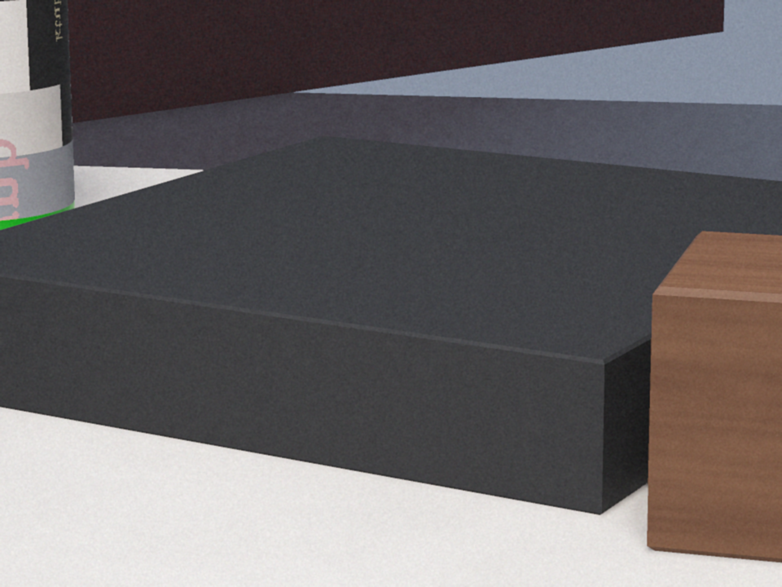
Estimate the distance between the camera and the surface at column 498, row 257.

The distance from the camera to the surface at column 498, row 257 is 60.9 cm.

Does the surface at column 164, row 369 or the surface at column 674, row 114 sit farther from the camera?

Between the surface at column 164, row 369 and the surface at column 674, row 114, the object deeper in the scene is the surface at column 674, row 114.

Could you check if the surface at column 667, row 111 is closer to the camera than 1300 cm?

Yes.

Along the viewing direction, how far away is the surface at column 459, row 374?

The range from the camera to the surface at column 459, row 374 is 53.0 cm.

